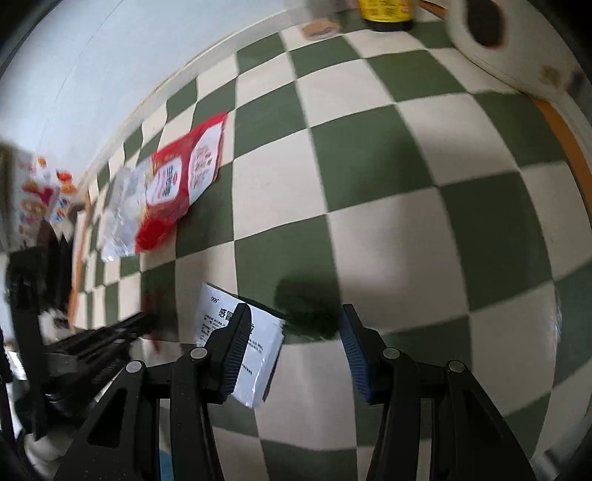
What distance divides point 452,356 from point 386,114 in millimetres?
167

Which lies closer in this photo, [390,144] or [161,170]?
[390,144]

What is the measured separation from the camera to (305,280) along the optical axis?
138 mm

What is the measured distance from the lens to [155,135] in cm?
27.0

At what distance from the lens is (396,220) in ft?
0.405

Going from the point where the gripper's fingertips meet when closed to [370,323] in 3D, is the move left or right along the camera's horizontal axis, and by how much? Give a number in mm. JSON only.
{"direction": "right", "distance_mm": 41}

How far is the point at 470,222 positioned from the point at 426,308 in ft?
0.191

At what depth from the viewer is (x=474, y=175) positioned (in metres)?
0.107

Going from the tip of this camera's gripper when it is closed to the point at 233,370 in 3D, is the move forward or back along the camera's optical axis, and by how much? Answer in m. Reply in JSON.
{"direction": "back", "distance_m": 0.053}

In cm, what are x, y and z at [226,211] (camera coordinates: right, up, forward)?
(-5.4, 3.2, 17.4)

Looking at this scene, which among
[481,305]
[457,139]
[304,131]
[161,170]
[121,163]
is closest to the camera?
[481,305]

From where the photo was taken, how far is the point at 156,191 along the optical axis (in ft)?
0.744

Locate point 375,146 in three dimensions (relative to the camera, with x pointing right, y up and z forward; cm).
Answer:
(5.5, 7.1, 13.7)

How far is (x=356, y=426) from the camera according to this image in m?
0.104

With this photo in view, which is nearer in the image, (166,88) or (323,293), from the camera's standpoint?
(323,293)

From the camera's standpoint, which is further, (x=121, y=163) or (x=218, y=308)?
(x=121, y=163)

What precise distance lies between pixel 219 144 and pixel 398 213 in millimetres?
173

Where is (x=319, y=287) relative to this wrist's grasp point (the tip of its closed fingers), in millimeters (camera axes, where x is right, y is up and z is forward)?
(13, 15, 4)

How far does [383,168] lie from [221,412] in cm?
21.4

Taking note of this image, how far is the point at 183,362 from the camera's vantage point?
2.58 inches

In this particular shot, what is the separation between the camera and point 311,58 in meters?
0.181

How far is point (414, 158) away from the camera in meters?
0.125

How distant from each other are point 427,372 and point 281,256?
10.9 cm

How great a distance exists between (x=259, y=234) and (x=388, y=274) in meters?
0.089

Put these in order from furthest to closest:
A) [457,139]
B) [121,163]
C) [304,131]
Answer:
[121,163], [304,131], [457,139]

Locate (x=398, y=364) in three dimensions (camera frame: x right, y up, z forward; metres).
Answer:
(0.034, -0.038, 0.064)

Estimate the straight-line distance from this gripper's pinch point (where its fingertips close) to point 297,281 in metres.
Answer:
0.020
